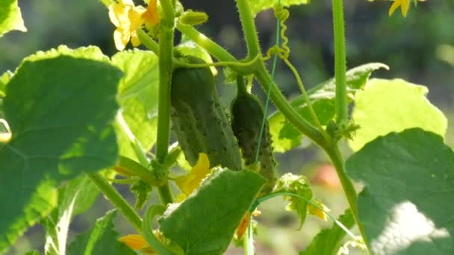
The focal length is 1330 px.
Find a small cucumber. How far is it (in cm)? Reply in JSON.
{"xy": [201, 117], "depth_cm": 100.7}
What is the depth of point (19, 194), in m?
0.808
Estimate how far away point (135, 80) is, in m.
1.172
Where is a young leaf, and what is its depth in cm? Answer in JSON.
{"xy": [319, 106], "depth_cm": 113.4}
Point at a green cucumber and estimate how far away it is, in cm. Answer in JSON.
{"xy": [252, 133], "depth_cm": 103.7}
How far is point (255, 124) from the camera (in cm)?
103.0
